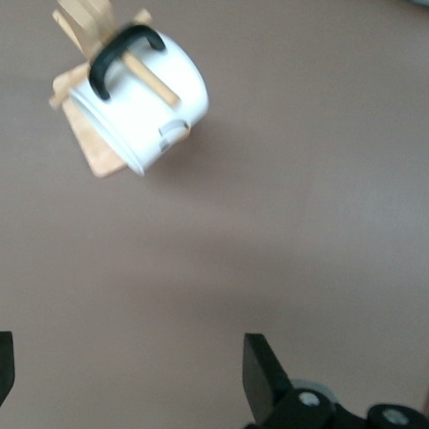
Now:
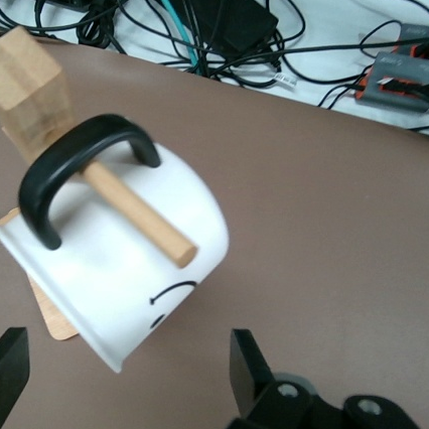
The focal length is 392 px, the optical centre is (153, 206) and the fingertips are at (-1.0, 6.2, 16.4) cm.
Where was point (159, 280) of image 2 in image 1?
[163, 118]
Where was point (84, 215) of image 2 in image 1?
[122, 82]
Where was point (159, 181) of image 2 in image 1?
[163, 60]
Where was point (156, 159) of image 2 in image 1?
[162, 46]
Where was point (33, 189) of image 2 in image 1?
[96, 69]
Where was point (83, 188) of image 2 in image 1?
[121, 67]
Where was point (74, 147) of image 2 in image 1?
[116, 43]
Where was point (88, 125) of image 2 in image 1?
[123, 31]
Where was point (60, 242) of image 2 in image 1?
[110, 97]
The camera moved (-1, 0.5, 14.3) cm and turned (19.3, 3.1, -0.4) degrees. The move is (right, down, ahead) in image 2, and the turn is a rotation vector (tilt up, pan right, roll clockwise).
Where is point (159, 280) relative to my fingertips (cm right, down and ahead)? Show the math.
Match in image 1: (163, 118)
Lens distortion: small
Corrected for the turn = (163, 118) rotated by (-19.3, -3.1, 0.4) degrees = (142, 252)
Parallax in y = 252 - 280 = -28 px
Pixels from centre = 252 - 206 = 46 px
Depth = (focal length * move down - pixels from centre * move ahead) / parallax = (392 * 0.5 - 46 * 14.3) / (-28) = (196 - 657.8) / (-28) = -461.8 / (-28) = 16.5 cm
Right of the camera = (x - centre x) * depth / focal length = (159 - 153) * 16.5 / 392 = 0.3 cm
Down from the camera = (y - centre y) * depth / focal length = (280 - 206) * 16.5 / 392 = 3.1 cm
From the fingertips = (right, down, depth) - fingertips = (0.3, 3.1, 16.5) - (-1.0, 6.2, 16.4) = (1.3, -3.1, 0.1) cm
Between the fingers? no
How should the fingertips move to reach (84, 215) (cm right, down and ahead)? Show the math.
Match in image 1: (122, 82)
Lens distortion: small
Corrected for the turn = (122, 82) rotated by (-19.3, -3.1, 0.4) degrees = (103, 217)
Parallax in x = 103 - 84 = 19 px
Pixels from centre = 103 - 153 = -50 px
Depth = (focal length * move right - pixels from centre * move ahead) / parallax = (392 * (-1) - (-50) * 14.3) / 19 = (-392 - (-715)) / 19 = 323 / 19 = 17.0 cm
Right of the camera = (x - centre x) * depth / focal length = (84 - 153) * 17.0 / 392 = -3.0 cm
Down from the camera = (y - centre y) * depth / focal length = (215 - 206) * 17.0 / 392 = 0.4 cm
From the fingertips = (right, down, depth) - fingertips = (-3.0, 0.4, 17.0) - (-1.0, 6.2, 16.4) = (-2.0, -5.8, 0.6) cm
Between the fingers? no
